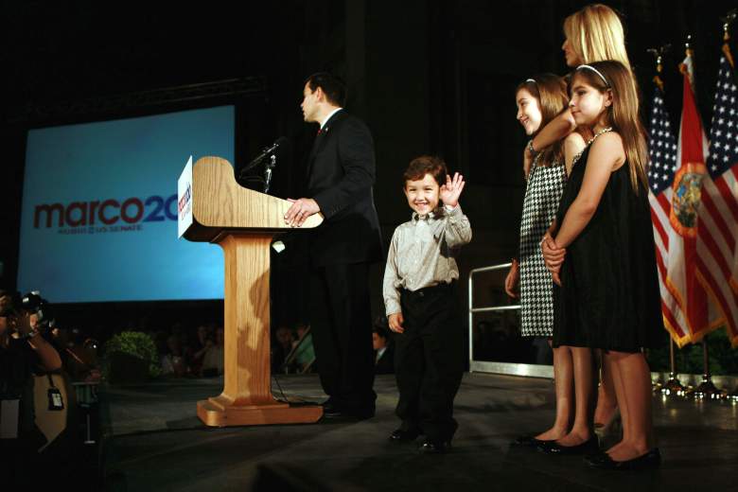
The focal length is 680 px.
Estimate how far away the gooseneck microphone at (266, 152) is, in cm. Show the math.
Opposite edges: (241, 172), (285, 139)
Actual size across the line of sight ≈ 21.7 cm
Apparent size = √((285 - 241)² + (172 - 139)²) = 55 px
Distance from the camera = focal length × actual size / apparent size = 680 × 21.7 / 55 = 268.3 cm
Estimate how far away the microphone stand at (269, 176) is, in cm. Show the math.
Opposite edges: (273, 153), (264, 192)
Actual size across the line of sight ≈ 15.8 cm
Apparent size = √((273 - 264)² + (192 - 153)²) = 40 px
Distance from the camera = focal length × actual size / apparent size = 680 × 15.8 / 40 = 268.6 cm
